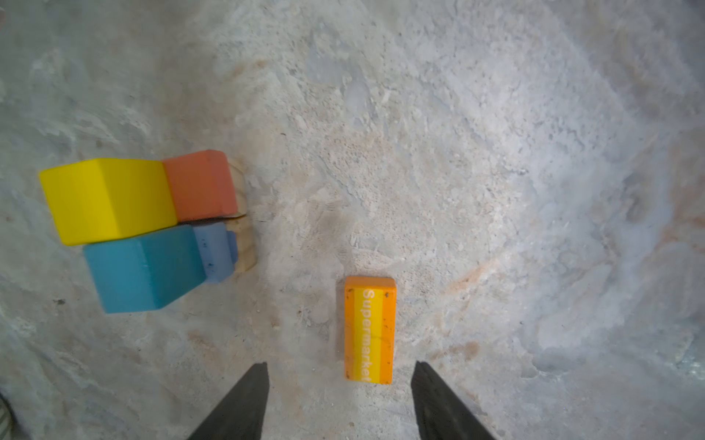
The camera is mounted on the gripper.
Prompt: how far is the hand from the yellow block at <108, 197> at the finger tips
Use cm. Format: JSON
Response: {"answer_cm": 11.1}

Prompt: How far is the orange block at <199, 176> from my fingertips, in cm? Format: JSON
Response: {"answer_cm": 10.6}

